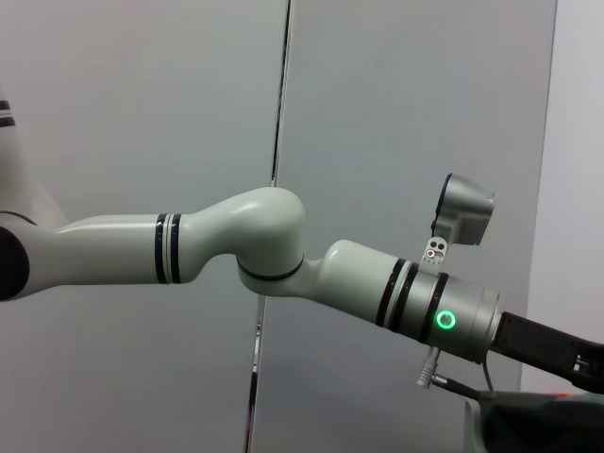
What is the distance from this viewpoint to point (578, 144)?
31.21 inches

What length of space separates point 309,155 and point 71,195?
0.311 m

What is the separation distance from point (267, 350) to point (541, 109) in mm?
526

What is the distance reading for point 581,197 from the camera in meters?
0.773

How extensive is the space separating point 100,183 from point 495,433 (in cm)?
54.3

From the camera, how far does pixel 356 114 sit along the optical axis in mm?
797

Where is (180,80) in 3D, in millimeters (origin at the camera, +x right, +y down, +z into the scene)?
(-169, -196, 762)

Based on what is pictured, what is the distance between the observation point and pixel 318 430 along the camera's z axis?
0.769 m

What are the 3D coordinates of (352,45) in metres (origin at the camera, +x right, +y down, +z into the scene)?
(0.062, -0.255, 0.803)

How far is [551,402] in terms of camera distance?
1.651ft

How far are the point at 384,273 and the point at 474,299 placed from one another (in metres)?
0.073

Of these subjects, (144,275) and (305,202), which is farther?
(305,202)

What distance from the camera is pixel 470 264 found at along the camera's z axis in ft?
2.661

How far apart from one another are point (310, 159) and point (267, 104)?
9.6 centimetres

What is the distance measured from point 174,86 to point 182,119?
45mm

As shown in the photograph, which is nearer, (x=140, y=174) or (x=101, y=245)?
(x=101, y=245)

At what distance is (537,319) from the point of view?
31.34 inches

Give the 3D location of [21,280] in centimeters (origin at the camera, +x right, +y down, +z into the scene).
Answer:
(-21.3, 3.9, 42.8)

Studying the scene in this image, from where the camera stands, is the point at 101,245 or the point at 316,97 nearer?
the point at 101,245

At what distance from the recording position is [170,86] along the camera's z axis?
760 mm

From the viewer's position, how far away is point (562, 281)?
2.538 feet
